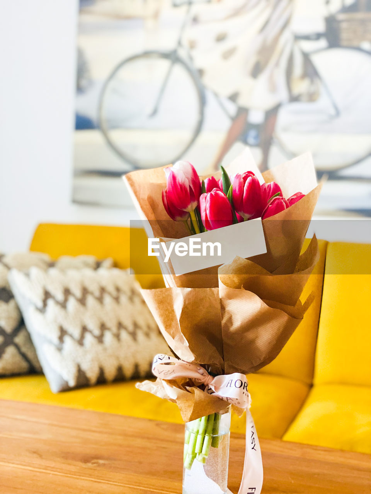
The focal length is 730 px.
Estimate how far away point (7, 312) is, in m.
1.986
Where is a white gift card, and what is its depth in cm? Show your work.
Pixel: (216, 247)
Endpoints: (167, 259), (263, 234)
Size in pixels = √((263 - 167)² + (259 - 234)²) = 99 px
True size ≈ 14.2 cm
Distance from the camera = focal length · true size / size in pixels = 730 · 14.2 / 99 = 104.7 cm
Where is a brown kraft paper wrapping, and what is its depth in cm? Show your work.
Pixel: (273, 227)
Endpoints: (146, 222), (313, 209)
Size in pixels = √((313 - 146)² + (222 - 209)²) = 168 px
True size ≈ 24.9 cm
Distance from the camera = focal length · true size / size in pixels = 730 · 24.9 / 168 = 108.2 cm
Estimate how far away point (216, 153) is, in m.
2.758
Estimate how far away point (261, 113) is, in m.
2.682
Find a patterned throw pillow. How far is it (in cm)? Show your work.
Pixel: (87, 325)
Endpoints: (8, 278), (152, 358)
Size in pixels = √((152 - 8)² + (358 - 278)²) = 165 px
True size ≈ 44.9 cm
Distance from the camera = focal length · true size / size in pixels = 730 · 44.9 / 165 = 198.6 cm
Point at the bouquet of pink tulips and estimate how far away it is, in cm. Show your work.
Pixel: (219, 198)
Endpoints: (162, 195), (300, 198)
Size in pixels = √((300 - 162)² + (198 - 195)²) = 138 px
True size ≈ 20.0 cm
Distance from the camera = focal length · true size / size in pixels = 730 · 20.0 / 138 = 105.8 cm
